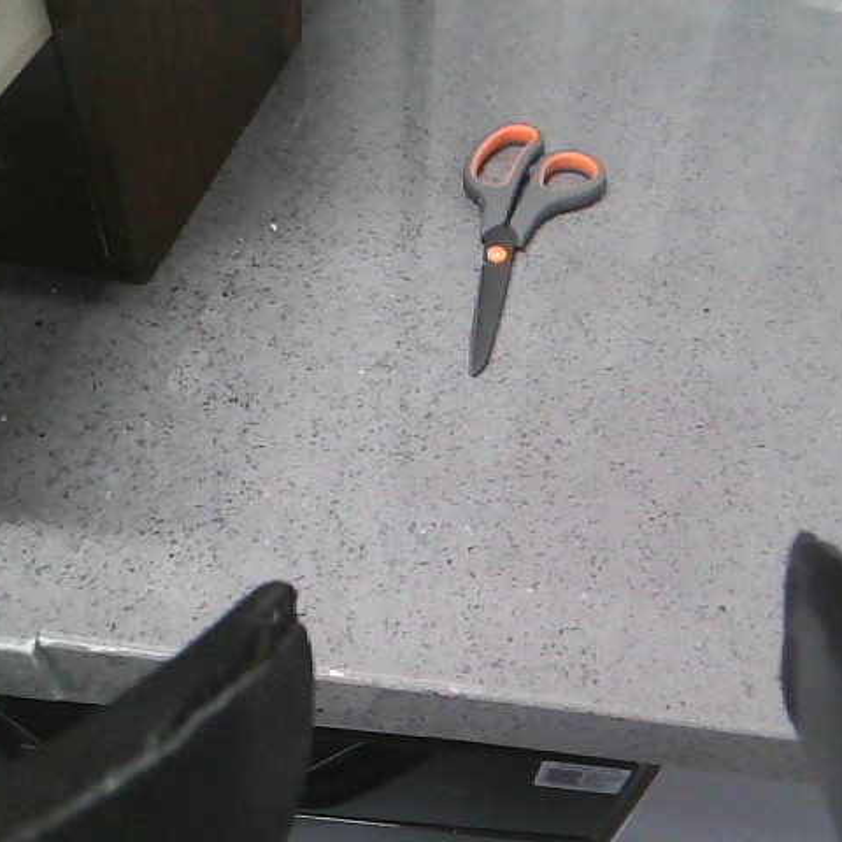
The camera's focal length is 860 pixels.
Prompt: How far forward of the tool tip is the scissors, along the tool axis? Round it.
Response: 15 inches

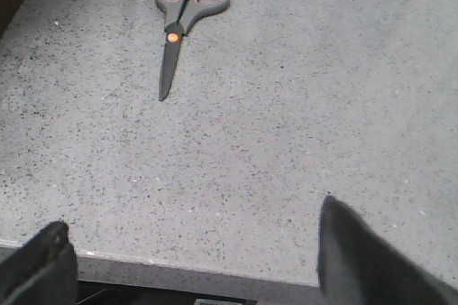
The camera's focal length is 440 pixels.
Prompt: How far forward of the tool tip is the scissors, along the tool axis? Round it.
Response: 15 inches

